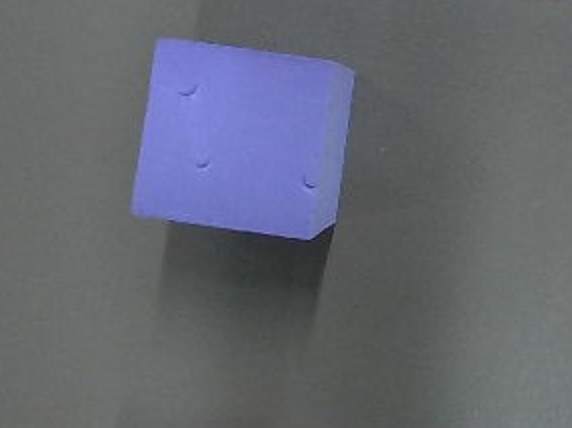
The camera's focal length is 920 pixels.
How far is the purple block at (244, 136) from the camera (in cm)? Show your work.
True size ≈ 6.0 cm
Endpoints: (231, 229), (256, 51)
Size in pixels = √((256 - 231)² + (229 - 51)²) = 180 px
Distance from the camera = focal length · true size / size in pixels = 920 · 6.0 / 180 = 30.7 cm
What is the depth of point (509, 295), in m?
0.358
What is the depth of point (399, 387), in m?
0.359
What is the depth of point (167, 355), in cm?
36.5
